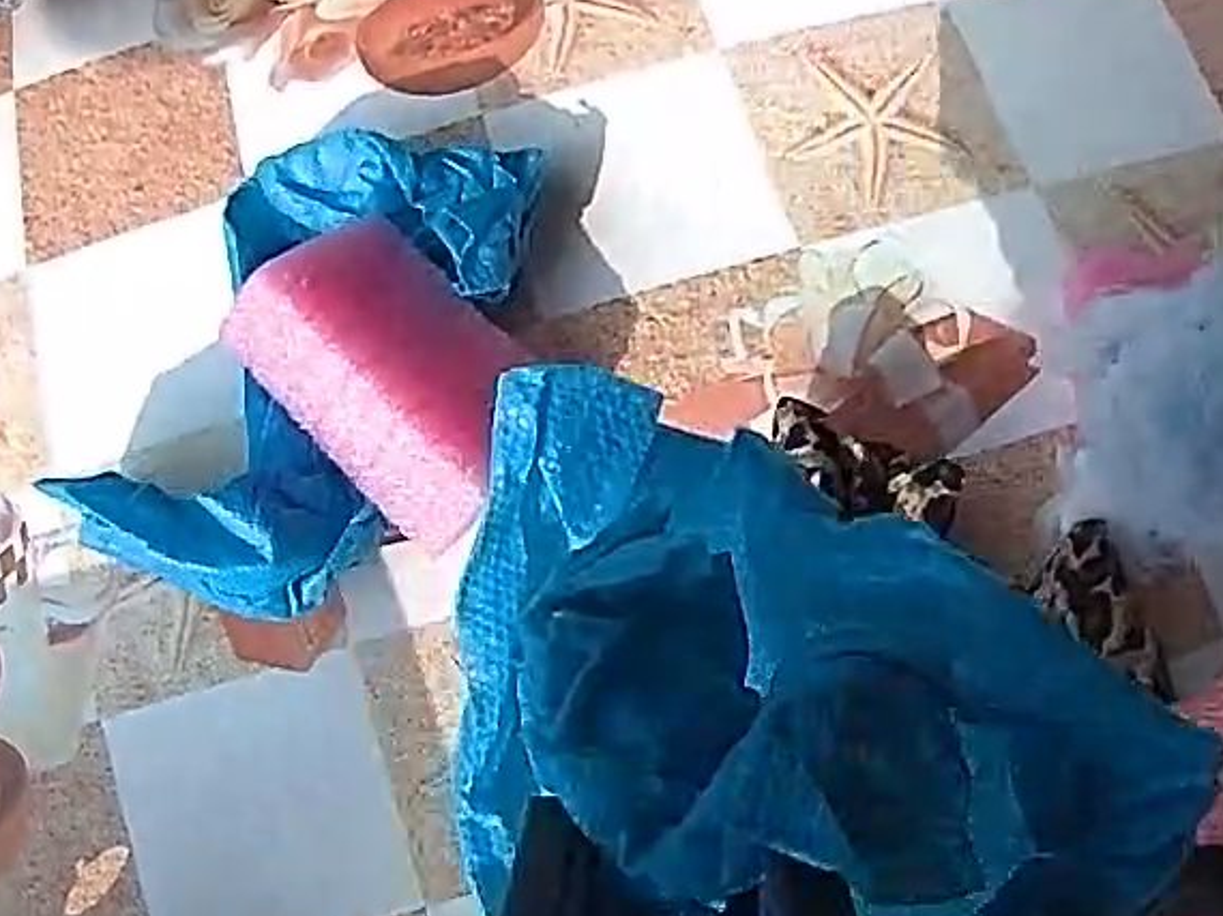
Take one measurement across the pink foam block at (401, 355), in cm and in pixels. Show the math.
Real size ~ 4.5 cm
Opposite edges: (320, 448), (456, 295)
Size in pixels = sqrt((456 - 320)**2 + (448 - 295)**2) = 205 px
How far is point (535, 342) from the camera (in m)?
0.314
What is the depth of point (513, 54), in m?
0.337
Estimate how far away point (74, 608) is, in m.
0.296
